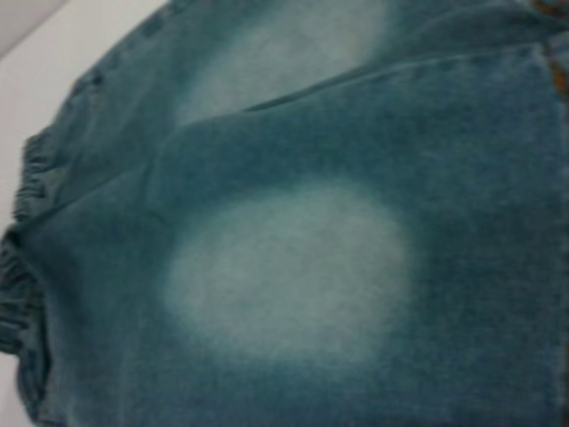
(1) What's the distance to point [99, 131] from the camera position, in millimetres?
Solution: Point [99, 131] sits about 454 millimetres away.
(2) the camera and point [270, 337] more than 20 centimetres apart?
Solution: yes
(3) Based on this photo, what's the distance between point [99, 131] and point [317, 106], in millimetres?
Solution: Roughly 254 millimetres.
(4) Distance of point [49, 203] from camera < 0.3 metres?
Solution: no
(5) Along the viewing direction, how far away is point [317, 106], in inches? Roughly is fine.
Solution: Somewhere near 11 inches.
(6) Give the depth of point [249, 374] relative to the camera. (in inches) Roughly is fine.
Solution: Its depth is about 11 inches.
